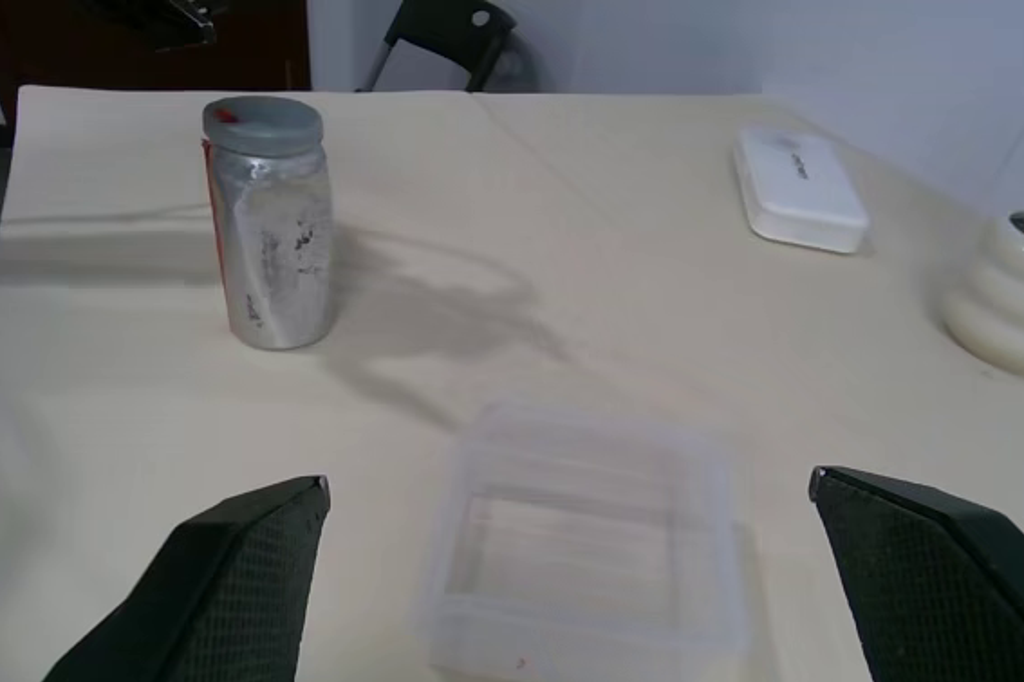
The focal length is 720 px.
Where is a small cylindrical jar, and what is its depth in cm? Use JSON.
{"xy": [268, 175], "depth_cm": 29.9}
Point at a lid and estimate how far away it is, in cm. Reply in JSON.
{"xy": [248, 125], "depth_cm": 29.3}
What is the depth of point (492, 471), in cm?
32.1
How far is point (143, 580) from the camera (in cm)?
6.8
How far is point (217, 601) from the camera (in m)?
0.066
